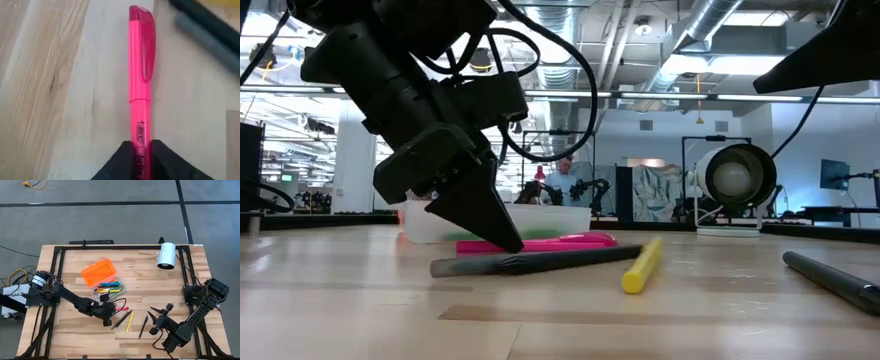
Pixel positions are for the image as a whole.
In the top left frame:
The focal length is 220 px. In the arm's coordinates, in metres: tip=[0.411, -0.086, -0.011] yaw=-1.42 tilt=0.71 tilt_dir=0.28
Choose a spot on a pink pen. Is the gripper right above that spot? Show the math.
Pink pen: at (141, 70)
Spot straight below the gripper: (144, 152)
Offset right in the picture ≈ -0.001 m
Offset up in the picture ≈ 0.036 m
Picture right, in the arm's axes = (cos(yaw), sin(yaw)) = (cos(-1.42), sin(-1.42)) = (0.150, -0.989)
Picture up, in the arm's axes = (-sin(yaw), cos(yaw)) = (0.989, 0.150)
Move = offset right × picture right + offset up × picture up = -0.001 × (0.150, -0.989) + 0.036 × (0.989, 0.150) = (0.035, 0.006) m
Target = tip + move = (0.411, -0.086) + (0.035, 0.006) = (0.446, -0.080) m
Length of the move = √(0.035² + 0.006²) = 0.036 m
Lined up (within 0.02 m)? 0.036 ≥ 0.02, so no
